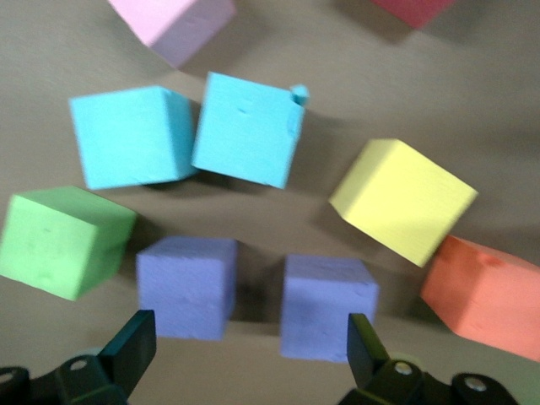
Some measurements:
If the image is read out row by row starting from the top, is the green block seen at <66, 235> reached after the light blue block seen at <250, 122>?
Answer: yes
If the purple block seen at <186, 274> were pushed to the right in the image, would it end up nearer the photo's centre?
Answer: yes
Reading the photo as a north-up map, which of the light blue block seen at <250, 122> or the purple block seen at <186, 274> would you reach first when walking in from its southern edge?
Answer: the purple block
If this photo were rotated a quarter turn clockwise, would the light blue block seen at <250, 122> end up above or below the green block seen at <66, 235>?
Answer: below
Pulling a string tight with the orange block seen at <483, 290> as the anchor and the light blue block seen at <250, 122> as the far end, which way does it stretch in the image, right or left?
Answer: left
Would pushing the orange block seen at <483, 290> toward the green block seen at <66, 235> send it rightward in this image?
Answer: no
